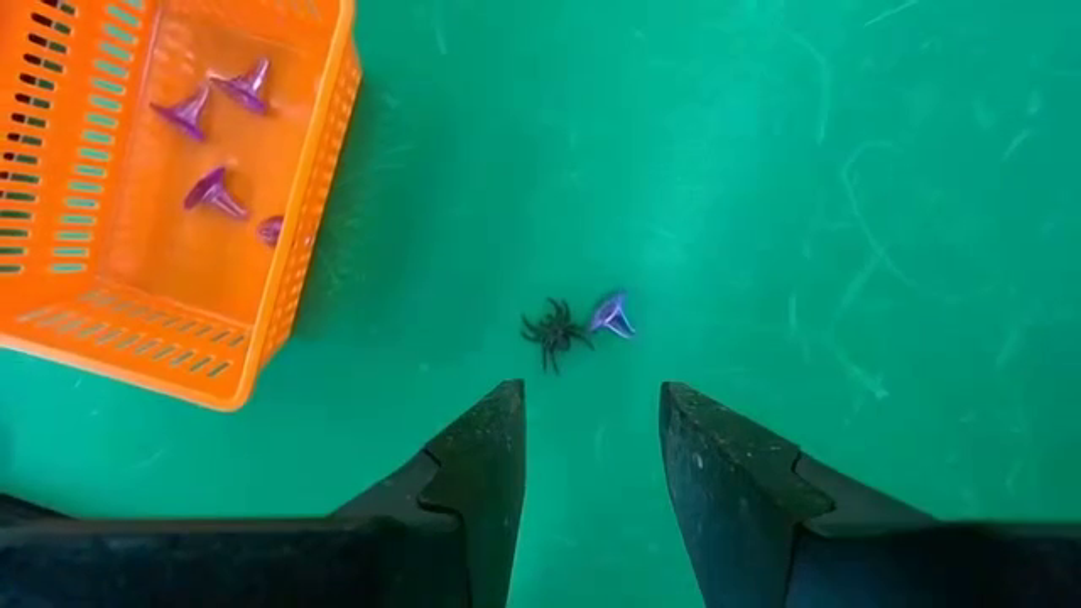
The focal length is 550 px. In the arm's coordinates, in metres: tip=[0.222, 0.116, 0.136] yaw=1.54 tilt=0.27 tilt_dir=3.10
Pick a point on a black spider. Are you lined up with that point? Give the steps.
Black spider: at (553, 330)
Going straight down, the gripper lands at: (568, 325)
Offset right in the image ≈ -0.007 m
Offset up in the image ≈ -0.001 m
Image right, in the arm's axes = (cos(yaw), sin(yaw)) = (cos(1.54), sin(1.54)) = (0.031, 1.000)
Image up, in the arm's axes = (-sin(yaw), cos(yaw)) = (-1.000, 0.031)
Move = offset right × image right + offset up × image up = -0.007 × (0.031, 1.000) + (-0.001) × (-1.000, 0.031) = (0.001, -0.007) m
Goal = tip + move = (0.222, 0.116) + (0.001, -0.007) = (0.223, 0.109) m
Distance to move = √(0.001² + (-0.007)²) = 0.007 m
Lined up (within 0.02 m)? 0.007 < 0.02, so yes
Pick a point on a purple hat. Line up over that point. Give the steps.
Purple hat: at (610, 316)
Going straight down, the gripper lands at: (568, 325)
Offset right in the image ≈ 0.019 m
Offset up in the image ≈ 0.005 m
Image right, in the arm's axes = (cos(yaw), sin(yaw)) = (cos(1.54), sin(1.54)) = (0.031, 1.000)
Image up, in the arm's axes = (-sin(yaw), cos(yaw)) = (-1.000, 0.031)
Move = offset right × image right + offset up × image up = 0.019 × (0.031, 1.000) + 0.005 × (-1.000, 0.031) = (-0.004, 0.019) m
Goal = tip + move = (0.222, 0.116) + (-0.004, 0.019) = (0.218, 0.135) m
Distance to move = √((-0.004)² + 0.019²) = 0.019 m
Lined up to begin with (within 0.02 m)? 0.019 < 0.02, so yes
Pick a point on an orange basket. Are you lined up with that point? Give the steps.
Orange basket: at (161, 201)
Going straight down, the gripper lands at: (568, 325)
Offset right in the image ≈ -0.177 m
Offset up in the image ≈ 0.056 m
Image right, in the arm's axes = (cos(yaw), sin(yaw)) = (cos(1.54), sin(1.54)) = (0.031, 1.000)
Image up, in the arm's axes = (-sin(yaw), cos(yaw)) = (-1.000, 0.031)
Move = offset right × image right + offset up × image up = -0.177 × (0.031, 1.000) + 0.056 × (-1.000, 0.031) = (-0.061, -0.175) m
Goal = tip + move = (0.222, 0.116) + (-0.061, -0.175) = (0.161, -0.059) m
Distance to move = √((-0.061)² + (-0.175)²) = 0.185 m
Lined up (within 0.02 m)? 0.185 ≥ 0.02, so no
